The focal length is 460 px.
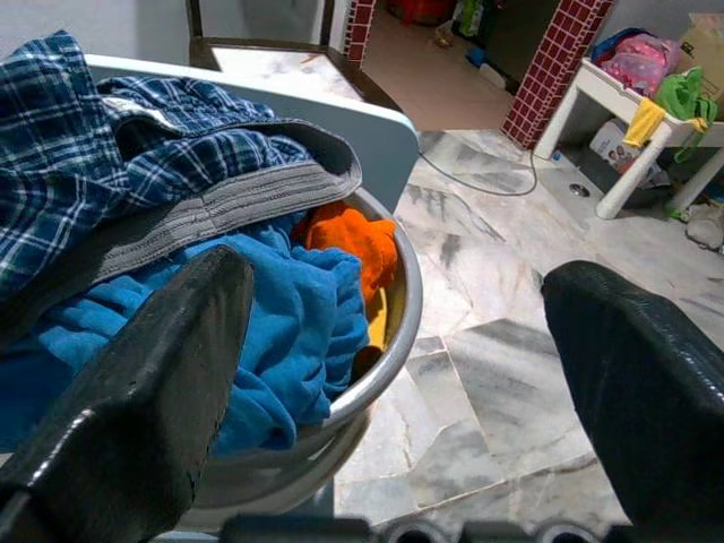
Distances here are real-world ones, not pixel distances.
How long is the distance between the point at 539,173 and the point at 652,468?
73.96 inches

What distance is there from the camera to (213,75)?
1.519 ft

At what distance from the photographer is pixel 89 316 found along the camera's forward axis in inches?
9.18

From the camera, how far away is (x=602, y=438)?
8.1cm

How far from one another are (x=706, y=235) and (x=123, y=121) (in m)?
1.971

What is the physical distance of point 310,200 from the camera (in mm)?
308

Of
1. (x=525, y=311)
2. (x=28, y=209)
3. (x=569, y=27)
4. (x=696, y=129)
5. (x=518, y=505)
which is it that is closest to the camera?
(x=28, y=209)

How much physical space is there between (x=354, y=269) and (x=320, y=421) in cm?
9.8

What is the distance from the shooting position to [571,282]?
0.092 meters

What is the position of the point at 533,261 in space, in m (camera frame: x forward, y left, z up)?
(1.390, -0.528, 0.022)

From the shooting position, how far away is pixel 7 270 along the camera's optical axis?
0.686 feet

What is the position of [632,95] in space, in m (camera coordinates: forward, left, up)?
(1.506, -0.908, 0.579)

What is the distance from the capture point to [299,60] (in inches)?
42.48

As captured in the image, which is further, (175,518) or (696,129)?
(696,129)

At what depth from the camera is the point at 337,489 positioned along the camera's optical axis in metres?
0.836

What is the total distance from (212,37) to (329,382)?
1044mm

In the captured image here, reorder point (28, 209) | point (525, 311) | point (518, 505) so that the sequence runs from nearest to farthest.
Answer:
1. point (28, 209)
2. point (518, 505)
3. point (525, 311)

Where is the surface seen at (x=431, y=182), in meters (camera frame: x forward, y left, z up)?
(1.576, -0.245, 0.298)

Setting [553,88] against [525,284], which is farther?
[553,88]

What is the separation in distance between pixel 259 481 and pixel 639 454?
338mm

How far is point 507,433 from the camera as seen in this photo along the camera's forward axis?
0.975 m

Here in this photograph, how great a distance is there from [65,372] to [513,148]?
6.245ft

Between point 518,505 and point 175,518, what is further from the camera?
point 518,505
